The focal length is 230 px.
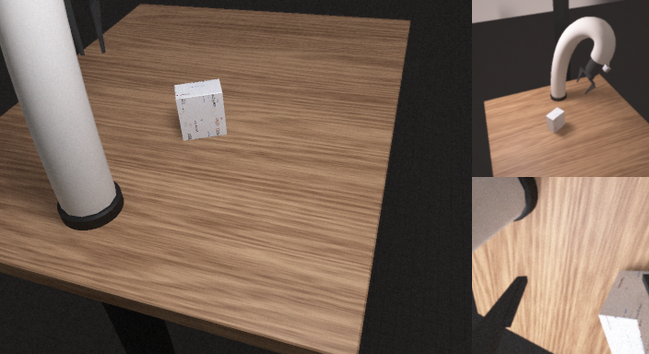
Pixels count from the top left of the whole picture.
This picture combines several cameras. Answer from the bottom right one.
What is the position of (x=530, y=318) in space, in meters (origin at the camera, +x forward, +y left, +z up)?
(0.509, 0.063, -0.112)

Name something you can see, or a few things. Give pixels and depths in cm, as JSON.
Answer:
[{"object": "box", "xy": [629, 317], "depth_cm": 23.8}]

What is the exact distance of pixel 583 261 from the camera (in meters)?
0.332

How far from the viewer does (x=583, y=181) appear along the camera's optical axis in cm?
25.6

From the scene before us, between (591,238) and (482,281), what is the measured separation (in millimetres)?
300

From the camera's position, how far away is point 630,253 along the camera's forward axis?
285mm

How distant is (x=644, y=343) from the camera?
254 millimetres

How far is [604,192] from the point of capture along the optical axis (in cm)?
25.2

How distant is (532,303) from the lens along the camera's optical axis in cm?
46.9

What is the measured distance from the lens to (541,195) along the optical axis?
0.977 ft

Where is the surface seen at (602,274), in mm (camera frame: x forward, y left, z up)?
(330, -61, -13)

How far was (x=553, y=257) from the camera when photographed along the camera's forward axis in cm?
35.8
